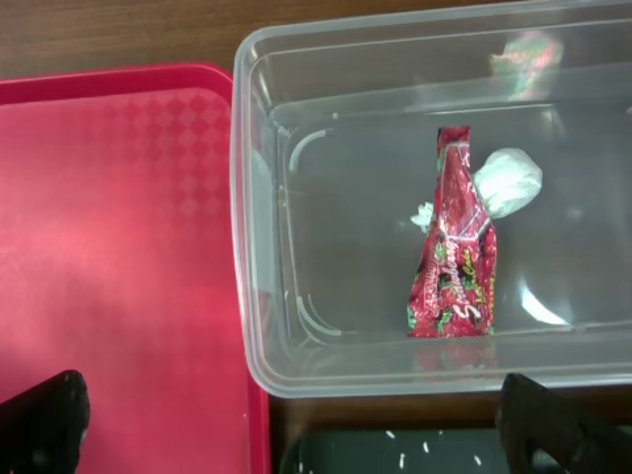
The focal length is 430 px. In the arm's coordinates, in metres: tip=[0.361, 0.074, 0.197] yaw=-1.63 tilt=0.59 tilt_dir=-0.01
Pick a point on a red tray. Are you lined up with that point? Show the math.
Red tray: pixel (54, 267)
Where the gripper would land: (303, 333)
Error right in the image ≈ -0.183 m
Error up in the image ≈ 0.044 m
Image right, in the arm's axes = (cos(yaw), sin(yaw)) = (cos(-1.63), sin(-1.63)) = (-0.059, -0.998)
Image up, in the arm's axes = (-sin(yaw), cos(yaw)) = (0.998, -0.059)
Move = error right * image right + error up * image up = -0.183 * (-0.059, -0.998) + 0.044 * (0.998, -0.059) = (0.055, 0.180) m
New position = tip + move = (0.361, 0.074) + (0.055, 0.180) = (0.416, 0.254) m
Distance to move = sqrt(0.055^2 + 0.180^2) = 0.188 m
Lined up (within 0.02 m)? 0.188 >= 0.02, so no
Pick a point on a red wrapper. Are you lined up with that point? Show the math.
Red wrapper: pixel (452, 298)
Where the gripper would land: (303, 333)
Error right in the image ≈ 0.095 m
Error up in the image ≈ 0.024 m
Image right, in the arm's axes = (cos(yaw), sin(yaw)) = (cos(-1.63), sin(-1.63)) = (-0.059, -0.998)
Image up, in the arm's axes = (-sin(yaw), cos(yaw)) = (0.998, -0.059)
Move = error right * image right + error up * image up = 0.095 * (-0.059, -0.998) + 0.024 * (0.998, -0.059) = (0.018, -0.096) m
New position = tip + move = (0.361, 0.074) + (0.018, -0.096) = (0.379, -0.022) m
Distance to move = sqrt(0.018^2 + (-0.096)^2) = 0.098 m
Lined up (within 0.02 m)? 0.098 >= 0.02, so no
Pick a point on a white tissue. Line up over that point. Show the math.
White tissue: pixel (508, 178)
Where the gripper would land: (303, 333)
Error right in the image ≈ 0.129 m
Error up in the image ≈ 0.098 m
Image right, in the arm's axes = (cos(yaw), sin(yaw)) = (cos(-1.63), sin(-1.63)) = (-0.059, -0.998)
Image up, in the arm's axes = (-sin(yaw), cos(yaw)) = (0.998, -0.059)
Move = error right * image right + error up * image up = 0.129 * (-0.059, -0.998) + 0.098 * (0.998, -0.059) = (0.090, -0.135) m
New position = tip + move = (0.361, 0.074) + (0.090, -0.135) = (0.451, -0.061) m
Distance to move = sqrt(0.090^2 + (-0.135)^2) = 0.162 m
Lined up before the move (within 0.02 m)? 0.162 >= 0.02, so no
